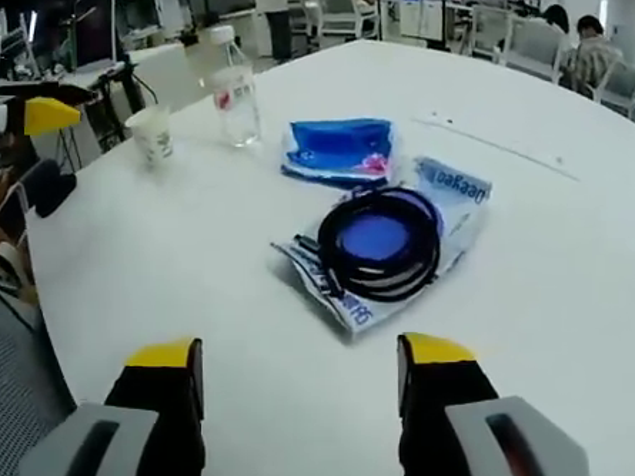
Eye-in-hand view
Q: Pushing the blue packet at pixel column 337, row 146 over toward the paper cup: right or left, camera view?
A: left
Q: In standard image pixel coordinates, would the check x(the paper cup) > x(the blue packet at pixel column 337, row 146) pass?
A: no
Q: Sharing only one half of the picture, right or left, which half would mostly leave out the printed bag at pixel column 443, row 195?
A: left
